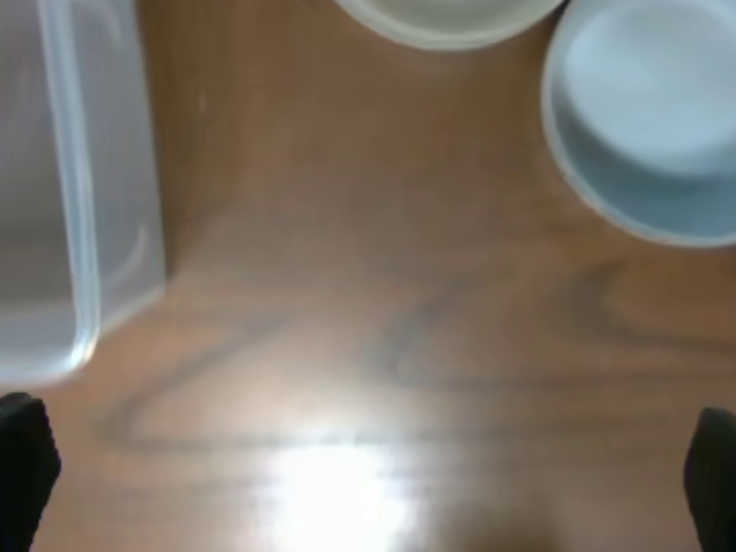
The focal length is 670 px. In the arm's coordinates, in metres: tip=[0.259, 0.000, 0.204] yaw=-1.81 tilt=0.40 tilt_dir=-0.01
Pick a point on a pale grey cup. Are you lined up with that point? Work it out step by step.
Pale grey cup: pixel (714, 70)
Spot straight below the gripper: (405, 271)
Gap right in the image ≈ 0.135 m
Gap up in the image ≈ 0.093 m
Image right, in the arm's axes = (cos(yaw), sin(yaw)) = (cos(-1.81), sin(-1.81)) = (-0.237, -0.972)
Image up, in the arm's axes = (-sin(yaw), cos(yaw)) = (0.972, -0.237)
Move = gap right × image right + gap up × image up = 0.135 × (-0.237, -0.972) + 0.093 × (0.972, -0.237) = (0.058, -0.153) m
Goal = tip + move = (0.259, 0.000) + (0.058, -0.153) = (0.317, -0.153) m
Length of the move = √(0.058² + (-0.153)²) = 0.164 m
Lined up (within 0.02 m)? 0.164 ≥ 0.02, so no
